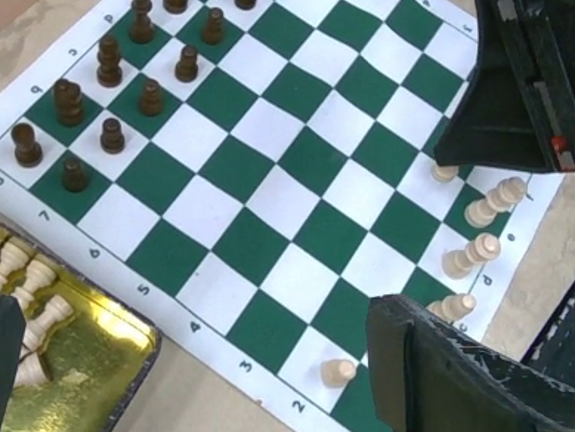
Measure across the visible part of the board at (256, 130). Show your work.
Actual size ≈ 33.3 cm
Endpoints: (92, 10), (497, 307)
Apparent size = √((497 - 92)² + (307 - 10)²) = 502 px
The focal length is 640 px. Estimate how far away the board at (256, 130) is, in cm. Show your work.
Depth = focal length · actual size / apparent size = 640 · 33.3 / 502 = 42.5 cm
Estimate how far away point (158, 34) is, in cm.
43.9
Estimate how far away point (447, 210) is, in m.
0.422
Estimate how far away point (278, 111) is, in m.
0.430
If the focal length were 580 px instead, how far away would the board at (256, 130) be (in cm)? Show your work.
Depth = focal length · actual size / apparent size = 580 · 33.3 / 502 = 38.5 cm
